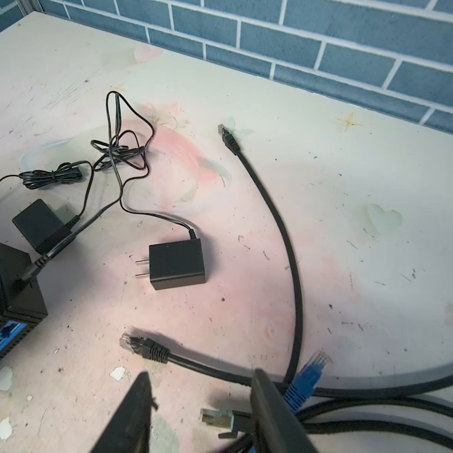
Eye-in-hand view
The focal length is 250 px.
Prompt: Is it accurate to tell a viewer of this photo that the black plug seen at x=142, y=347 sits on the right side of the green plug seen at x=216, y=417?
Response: no

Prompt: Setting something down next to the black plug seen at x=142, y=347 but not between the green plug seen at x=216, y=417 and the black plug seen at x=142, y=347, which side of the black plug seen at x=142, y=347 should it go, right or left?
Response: left

